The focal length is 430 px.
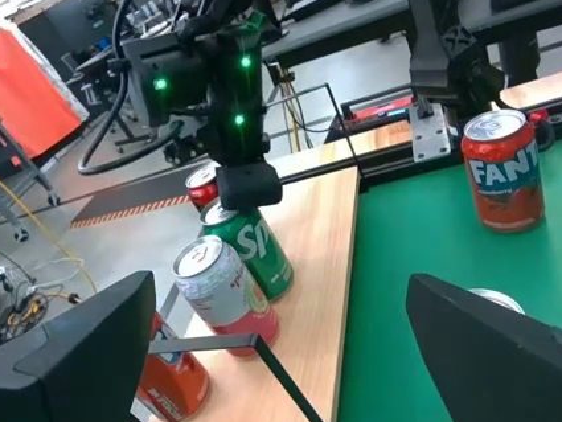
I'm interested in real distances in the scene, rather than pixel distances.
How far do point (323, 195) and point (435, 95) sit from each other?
0.196 m

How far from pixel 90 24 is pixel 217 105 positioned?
3.886 m

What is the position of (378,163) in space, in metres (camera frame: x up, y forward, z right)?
(0.076, 0.705, 0.155)

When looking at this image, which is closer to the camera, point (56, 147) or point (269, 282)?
point (269, 282)

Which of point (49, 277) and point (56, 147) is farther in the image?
point (56, 147)

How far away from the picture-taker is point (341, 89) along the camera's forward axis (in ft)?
10.193

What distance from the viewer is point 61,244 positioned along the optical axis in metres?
3.295

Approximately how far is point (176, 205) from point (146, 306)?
9.766 ft

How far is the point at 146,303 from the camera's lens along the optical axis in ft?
0.309

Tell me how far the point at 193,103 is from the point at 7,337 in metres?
2.825

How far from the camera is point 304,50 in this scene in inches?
39.76

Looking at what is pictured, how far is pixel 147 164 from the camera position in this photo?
12.777 feet

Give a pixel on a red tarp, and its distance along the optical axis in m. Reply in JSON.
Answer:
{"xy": [1, 86], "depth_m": 4.587}

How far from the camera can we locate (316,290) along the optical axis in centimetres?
47.9

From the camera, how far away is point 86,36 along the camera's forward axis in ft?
11.928

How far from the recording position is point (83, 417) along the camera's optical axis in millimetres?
66

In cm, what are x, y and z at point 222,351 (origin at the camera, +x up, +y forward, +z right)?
(-15.2, 45.7, -6.4)

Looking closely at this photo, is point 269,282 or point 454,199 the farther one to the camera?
point 454,199
